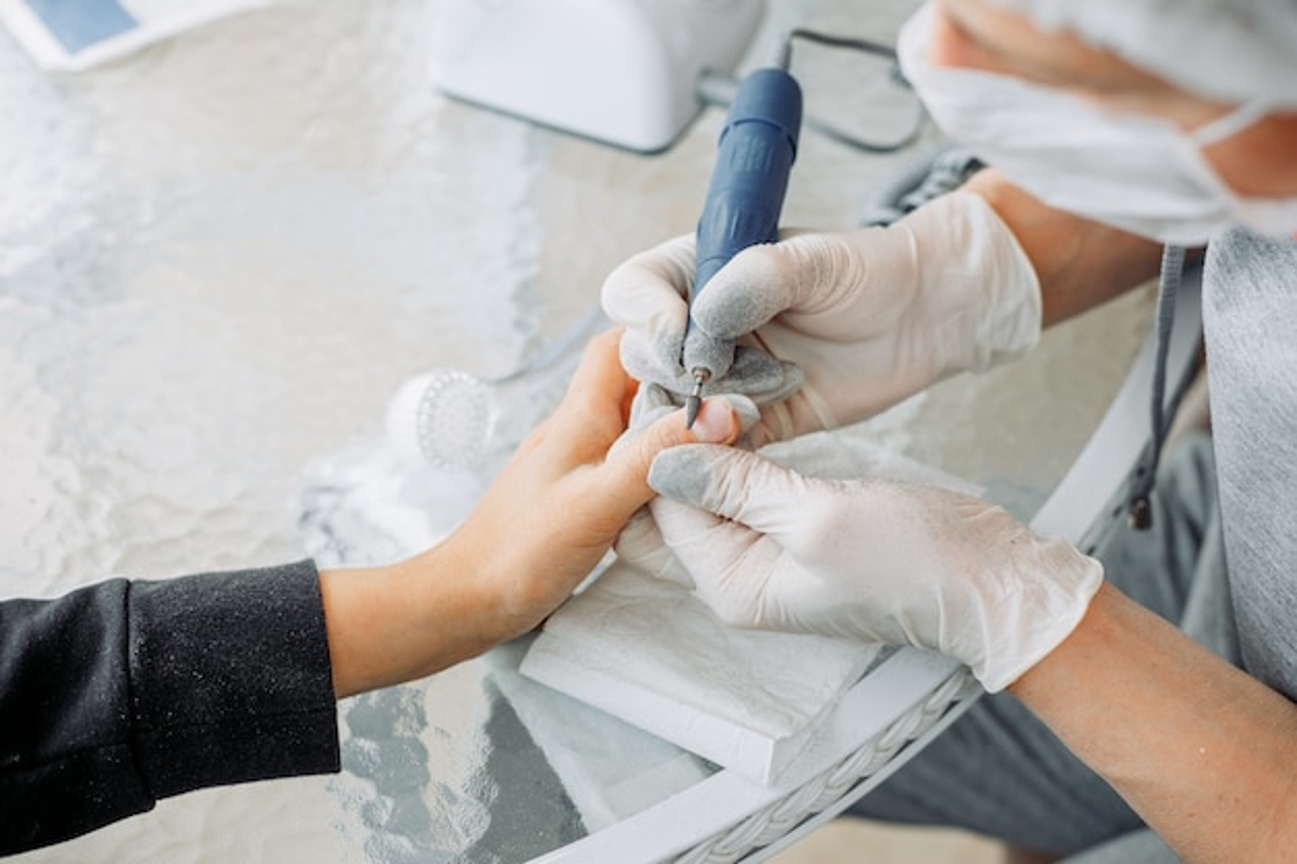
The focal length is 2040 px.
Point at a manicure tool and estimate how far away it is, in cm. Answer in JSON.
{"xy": [740, 204], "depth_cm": 78.7}
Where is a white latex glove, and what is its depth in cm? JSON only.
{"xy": [869, 562], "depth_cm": 74.9}
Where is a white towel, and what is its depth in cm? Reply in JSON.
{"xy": [713, 657], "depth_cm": 78.3}
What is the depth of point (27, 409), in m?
0.867
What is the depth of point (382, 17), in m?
1.061
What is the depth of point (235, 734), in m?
0.756
